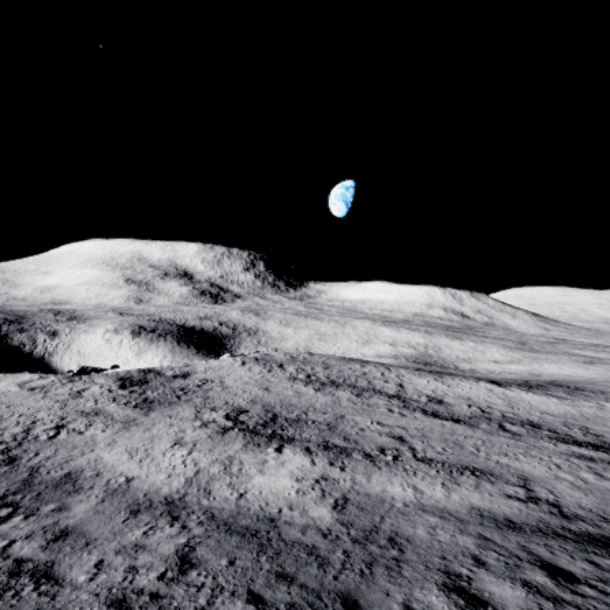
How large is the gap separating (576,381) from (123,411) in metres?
63.6

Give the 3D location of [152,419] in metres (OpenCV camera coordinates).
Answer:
(-9.17, 7.20, 26.62)

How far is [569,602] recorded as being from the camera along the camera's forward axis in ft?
28.3

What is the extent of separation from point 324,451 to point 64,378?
26.3m

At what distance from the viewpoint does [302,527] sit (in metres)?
12.9

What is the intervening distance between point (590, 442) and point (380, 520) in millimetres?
20449

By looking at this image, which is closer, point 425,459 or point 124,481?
point 124,481

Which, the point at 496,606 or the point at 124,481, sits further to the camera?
the point at 124,481

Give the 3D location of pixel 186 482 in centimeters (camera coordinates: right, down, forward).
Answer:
(-451, 696, 1661)

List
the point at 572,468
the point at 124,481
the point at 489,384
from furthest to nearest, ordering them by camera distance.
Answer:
the point at 489,384 > the point at 572,468 > the point at 124,481

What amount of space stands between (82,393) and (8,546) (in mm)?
23181

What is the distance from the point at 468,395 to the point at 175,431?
93.3 ft

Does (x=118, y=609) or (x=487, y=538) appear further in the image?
(x=487, y=538)

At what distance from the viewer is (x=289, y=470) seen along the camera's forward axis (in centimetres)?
1830

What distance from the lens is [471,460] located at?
819 inches

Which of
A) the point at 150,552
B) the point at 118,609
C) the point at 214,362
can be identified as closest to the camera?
the point at 118,609

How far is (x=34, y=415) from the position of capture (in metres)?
26.0

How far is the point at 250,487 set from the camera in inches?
638

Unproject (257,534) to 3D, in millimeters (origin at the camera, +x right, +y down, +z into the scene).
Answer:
(-1337, 6655, 12144)

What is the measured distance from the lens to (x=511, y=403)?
38.1 metres

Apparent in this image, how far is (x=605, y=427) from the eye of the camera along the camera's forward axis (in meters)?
30.8

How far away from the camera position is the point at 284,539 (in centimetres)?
1181

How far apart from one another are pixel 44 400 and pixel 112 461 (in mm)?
14621
